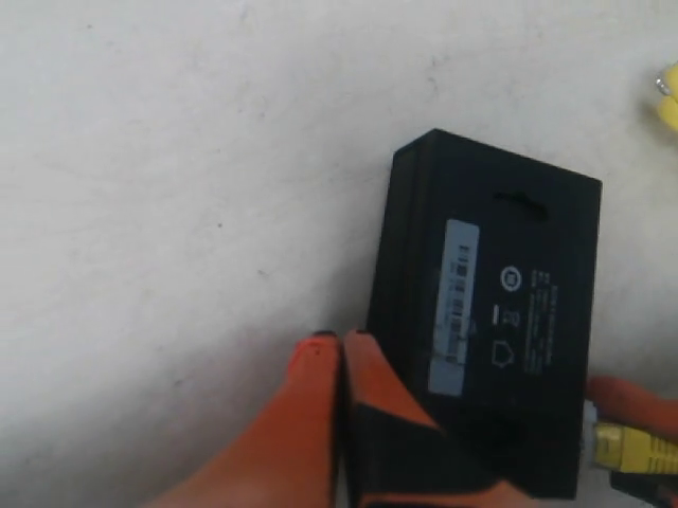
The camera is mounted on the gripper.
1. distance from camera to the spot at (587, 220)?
145mm.
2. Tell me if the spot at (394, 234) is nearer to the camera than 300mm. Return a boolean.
True
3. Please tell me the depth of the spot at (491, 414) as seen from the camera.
123mm.
